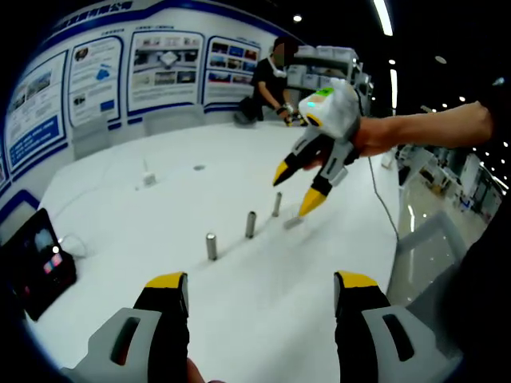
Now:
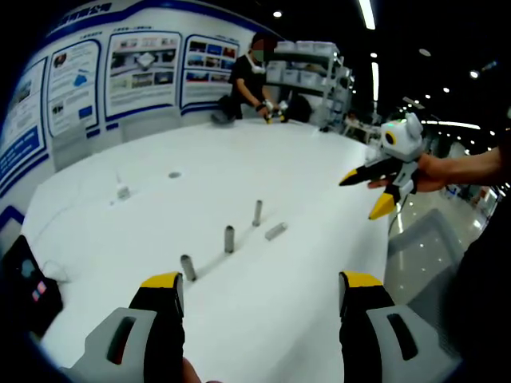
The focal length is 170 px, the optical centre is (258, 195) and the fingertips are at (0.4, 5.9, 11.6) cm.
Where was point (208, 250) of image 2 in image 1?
[230, 234]
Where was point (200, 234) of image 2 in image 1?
[223, 220]
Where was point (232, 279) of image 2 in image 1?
[251, 261]
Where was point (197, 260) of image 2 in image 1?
[220, 240]
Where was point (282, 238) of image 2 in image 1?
[299, 229]
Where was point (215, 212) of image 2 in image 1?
[237, 201]
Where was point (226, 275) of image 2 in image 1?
[245, 257]
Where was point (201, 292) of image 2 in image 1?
[220, 271]
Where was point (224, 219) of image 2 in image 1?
[244, 207]
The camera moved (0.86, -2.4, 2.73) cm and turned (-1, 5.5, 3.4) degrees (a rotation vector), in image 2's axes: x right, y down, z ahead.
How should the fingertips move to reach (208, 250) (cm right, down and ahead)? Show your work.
Same point in image 1: (230, 234)
Lens distortion: too large to triangulate
Depth by eye: about 27.4 cm
Right of the camera: about -8.5 cm
Down from the camera: about 9.6 cm
From the fingertips = (right, down, depth) - fingertips = (-8.5, 9.6, 27.4) - (0.4, 5.9, 11.6) = (-8.9, 3.7, 15.8) cm
Would the fingertips close on that exact spot? no
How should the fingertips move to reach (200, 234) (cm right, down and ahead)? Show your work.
Same point in image 1: (223, 220)
Lens distortion: too large to triangulate
Depth by eye: about 30.1 cm
Right of the camera: about -10.8 cm
Down from the camera: about 7.5 cm
From the fingertips = (right, down, depth) - fingertips = (-10.8, 7.5, 30.1) - (0.4, 5.9, 11.6) = (-11.2, 1.6, 18.5) cm
Would the fingertips close on that exact spot? no
